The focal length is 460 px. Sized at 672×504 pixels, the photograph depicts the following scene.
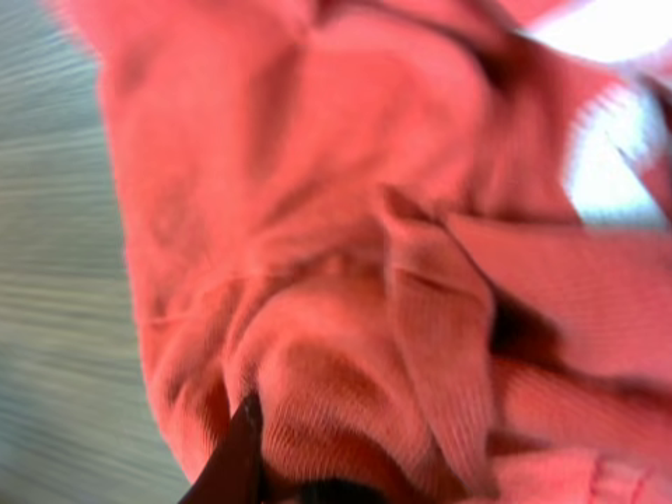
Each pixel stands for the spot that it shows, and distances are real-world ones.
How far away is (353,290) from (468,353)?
0.93 inches

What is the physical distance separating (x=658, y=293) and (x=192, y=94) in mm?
94

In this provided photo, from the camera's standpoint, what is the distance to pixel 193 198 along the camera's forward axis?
10.1cm

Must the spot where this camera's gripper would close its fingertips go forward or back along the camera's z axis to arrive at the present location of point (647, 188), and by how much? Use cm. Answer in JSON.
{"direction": "back", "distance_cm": 1.8}

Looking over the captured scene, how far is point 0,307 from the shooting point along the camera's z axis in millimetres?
168

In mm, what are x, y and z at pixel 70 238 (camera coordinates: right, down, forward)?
(-85, -4, 138)

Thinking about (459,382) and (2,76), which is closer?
(459,382)

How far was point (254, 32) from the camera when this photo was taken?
87 mm

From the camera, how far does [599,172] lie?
78 mm

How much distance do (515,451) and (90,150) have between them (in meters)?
0.127

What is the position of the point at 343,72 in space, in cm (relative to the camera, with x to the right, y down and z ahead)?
(0.1, -3.4, 8.5)

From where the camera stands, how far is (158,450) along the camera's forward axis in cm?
15.8

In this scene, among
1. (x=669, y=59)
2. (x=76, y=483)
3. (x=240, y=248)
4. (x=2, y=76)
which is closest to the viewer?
(x=669, y=59)

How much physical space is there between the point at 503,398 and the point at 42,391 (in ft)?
0.593

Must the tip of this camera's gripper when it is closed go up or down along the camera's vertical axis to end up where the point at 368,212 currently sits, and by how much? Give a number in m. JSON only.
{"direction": "up", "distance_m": 0.042}

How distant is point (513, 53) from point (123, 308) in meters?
0.125

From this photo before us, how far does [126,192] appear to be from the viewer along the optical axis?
0.353ft

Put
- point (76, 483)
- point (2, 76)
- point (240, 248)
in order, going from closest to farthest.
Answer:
1. point (240, 248)
2. point (2, 76)
3. point (76, 483)

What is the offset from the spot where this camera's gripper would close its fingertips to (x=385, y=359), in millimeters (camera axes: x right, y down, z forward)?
(19, -15, -8)

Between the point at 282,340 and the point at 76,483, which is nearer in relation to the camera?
the point at 282,340

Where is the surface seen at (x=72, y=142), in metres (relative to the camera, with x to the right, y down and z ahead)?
(-0.076, -0.032, 0.123)

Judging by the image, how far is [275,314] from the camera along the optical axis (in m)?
0.092

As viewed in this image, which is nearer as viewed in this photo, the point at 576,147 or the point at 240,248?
the point at 576,147

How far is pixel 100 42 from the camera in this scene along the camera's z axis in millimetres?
100

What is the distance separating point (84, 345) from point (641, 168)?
16.5 cm

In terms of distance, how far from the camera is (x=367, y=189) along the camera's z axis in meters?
0.090

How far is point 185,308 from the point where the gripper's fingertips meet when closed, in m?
0.036
